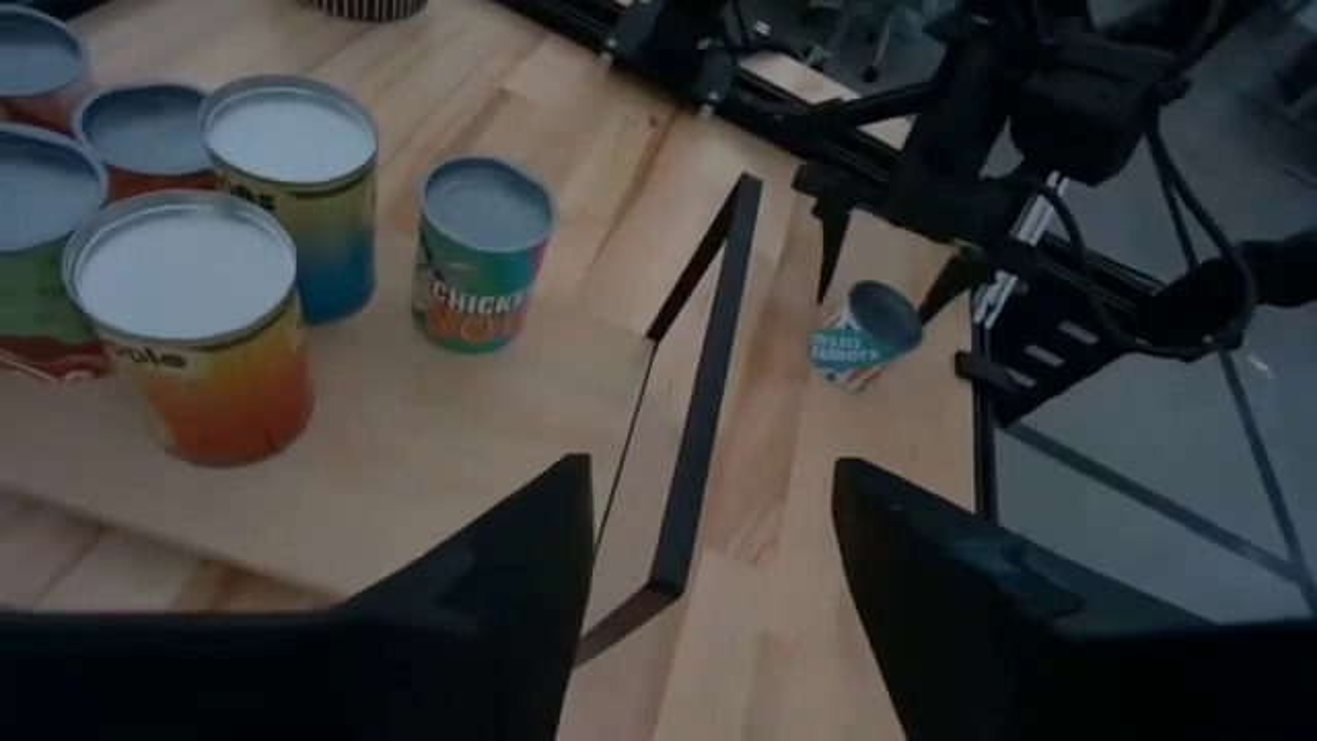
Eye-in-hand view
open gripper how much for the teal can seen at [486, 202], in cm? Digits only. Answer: 5.6
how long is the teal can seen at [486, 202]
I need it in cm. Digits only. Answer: 10.0
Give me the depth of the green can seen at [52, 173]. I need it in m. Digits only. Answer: 0.250
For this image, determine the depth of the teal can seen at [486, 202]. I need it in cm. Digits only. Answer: 31.7
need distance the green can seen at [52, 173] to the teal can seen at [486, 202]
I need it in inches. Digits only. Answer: 6.4
